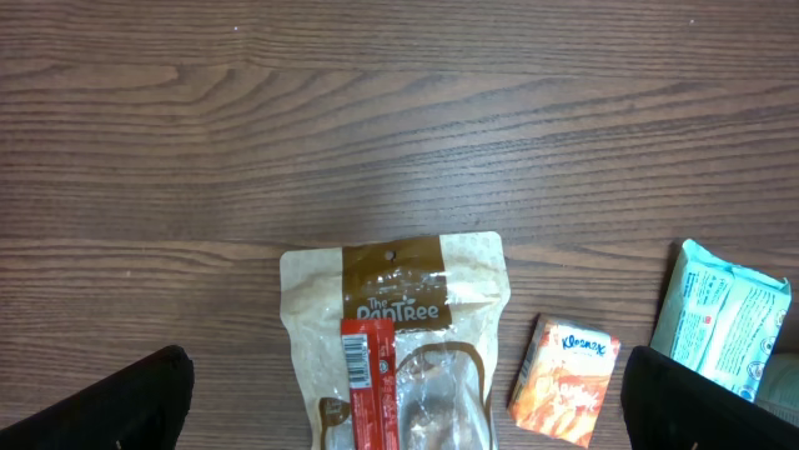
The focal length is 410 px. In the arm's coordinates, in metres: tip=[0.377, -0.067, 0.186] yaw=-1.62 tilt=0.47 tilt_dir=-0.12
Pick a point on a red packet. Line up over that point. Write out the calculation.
Red packet: at (367, 335)
Going straight down, the gripper lands at: (389, 280)
Gap right in the image ≈ -0.013 m
Gap up in the image ≈ -0.033 m
Image right, in the arm's axes = (cos(yaw), sin(yaw)) = (cos(-1.62), sin(-1.62)) = (-0.049, -0.999)
Image up, in the arm's axes = (-sin(yaw), cos(yaw)) = (0.999, -0.049)
Move = gap right · image right + gap up · image up = -0.013 · (-0.049, -0.999) + (-0.033) · (0.999, -0.049) = (-0.032, 0.015) m
New position = tip + move = (0.377, -0.067) + (-0.032, 0.015) = (0.345, -0.052) m
Distance to move = √((-0.032)² + 0.015²) = 0.035 m
Lined up already (within 0.02 m)? 0.035 ≥ 0.02, so no
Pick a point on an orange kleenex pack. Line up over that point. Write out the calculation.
Orange kleenex pack: at (572, 351)
Going straight down, the gripper lands at: (389, 280)
Gap right in the image ≈ 0.119 m
Gap up in the image ≈ -0.045 m
Image right, in the arm's axes = (cos(yaw), sin(yaw)) = (cos(-1.62), sin(-1.62)) = (-0.049, -0.999)
Image up, in the arm's axes = (-sin(yaw), cos(yaw)) = (0.999, -0.049)
Move = gap right · image right + gap up · image up = 0.119 · (-0.049, -0.999) + (-0.045) · (0.999, -0.049) = (-0.051, -0.117) m
New position = tip + move = (0.377, -0.067) + (-0.051, -0.117) = (0.326, -0.184) m
Distance to move = √((-0.051)² + (-0.117)²) = 0.128 m
Lined up already (within 0.02 m)? 0.128 ≥ 0.02, so no
